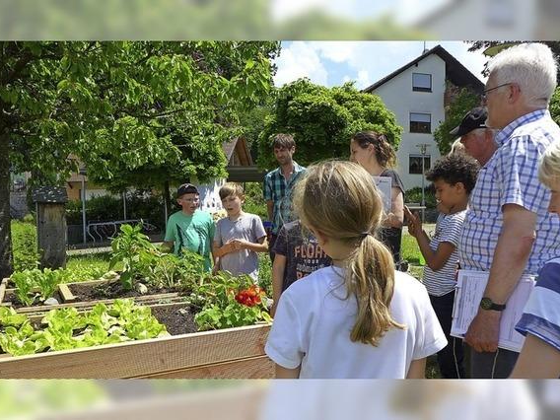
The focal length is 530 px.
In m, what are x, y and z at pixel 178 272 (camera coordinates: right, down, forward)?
(-0.74, 0.46, 3.87)

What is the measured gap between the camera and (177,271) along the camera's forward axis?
3894mm

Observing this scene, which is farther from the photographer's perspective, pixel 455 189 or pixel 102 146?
pixel 102 146

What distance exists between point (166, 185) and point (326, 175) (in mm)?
15727

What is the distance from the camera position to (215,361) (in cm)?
256

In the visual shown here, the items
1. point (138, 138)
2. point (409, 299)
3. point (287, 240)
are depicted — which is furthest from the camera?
point (138, 138)

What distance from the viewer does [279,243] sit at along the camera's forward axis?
8.14 ft

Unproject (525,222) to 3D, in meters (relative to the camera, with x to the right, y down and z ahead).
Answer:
(0.76, 0.04, 1.65)

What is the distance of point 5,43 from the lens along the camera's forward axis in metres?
4.83

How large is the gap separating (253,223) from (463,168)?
5.50 ft

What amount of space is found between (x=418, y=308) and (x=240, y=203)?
2.84m

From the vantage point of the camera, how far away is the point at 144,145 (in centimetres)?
572

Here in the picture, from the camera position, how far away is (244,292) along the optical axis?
2.98 metres

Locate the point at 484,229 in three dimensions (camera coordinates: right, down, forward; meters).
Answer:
(0.69, 0.07, 1.81)

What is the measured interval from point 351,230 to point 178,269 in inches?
108

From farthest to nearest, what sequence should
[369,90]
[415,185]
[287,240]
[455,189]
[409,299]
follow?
[369,90] > [415,185] > [455,189] > [287,240] > [409,299]

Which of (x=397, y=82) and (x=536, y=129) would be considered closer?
(x=536, y=129)

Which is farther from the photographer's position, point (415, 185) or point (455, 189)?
point (415, 185)

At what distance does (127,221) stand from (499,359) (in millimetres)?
16958

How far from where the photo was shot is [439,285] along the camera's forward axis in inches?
125

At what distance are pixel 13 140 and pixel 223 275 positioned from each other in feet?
14.2

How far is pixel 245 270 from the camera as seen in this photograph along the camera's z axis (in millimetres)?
4069

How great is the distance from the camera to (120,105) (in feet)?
19.9
